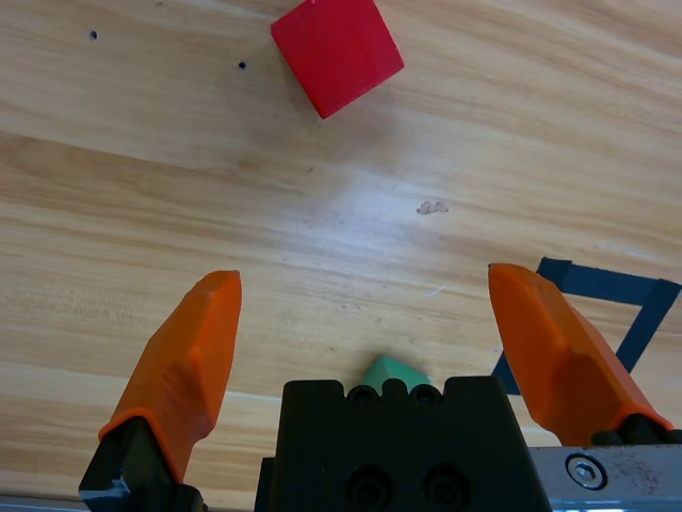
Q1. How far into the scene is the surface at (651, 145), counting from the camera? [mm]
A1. Maybe 230 millimeters.

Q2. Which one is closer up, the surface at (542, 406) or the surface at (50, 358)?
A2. It looks like the surface at (542, 406) is nearer.

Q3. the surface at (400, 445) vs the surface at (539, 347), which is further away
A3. That's the surface at (539, 347).

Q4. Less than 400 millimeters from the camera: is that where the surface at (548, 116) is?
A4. yep

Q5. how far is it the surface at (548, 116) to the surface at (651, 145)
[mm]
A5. Estimated: 65 millimeters.

